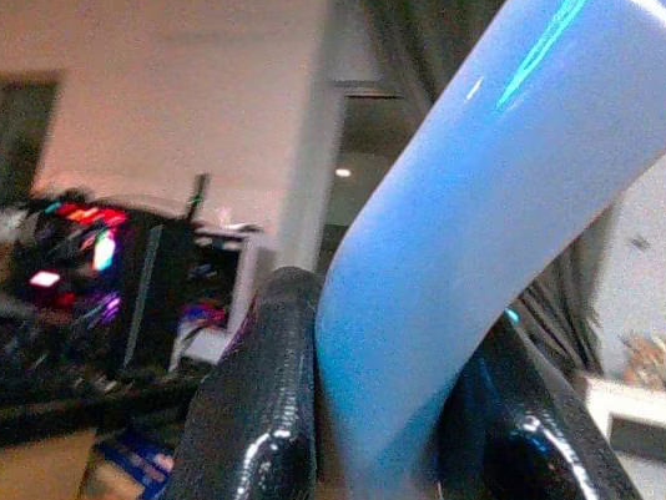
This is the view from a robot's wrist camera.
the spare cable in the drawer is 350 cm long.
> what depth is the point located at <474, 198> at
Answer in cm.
~5.9 centimetres
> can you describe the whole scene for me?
a pair of glossy black gripper fingers holds a smooth, curved pale object up close. behind it on the left is a computer with colourful lights on a dark desk, next to a plain wall. there are dark curtains and a doorway further back, and the picture is a bit blurry and grainy.
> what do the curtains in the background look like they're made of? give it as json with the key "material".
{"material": "fabric"}
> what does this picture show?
a gripper with shiny black fingers is holding a smooth, bent white object with a bluish tint in a room.
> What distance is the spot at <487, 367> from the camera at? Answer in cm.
~6.3 centimetres
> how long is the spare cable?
the spare cable is 350 cm long.
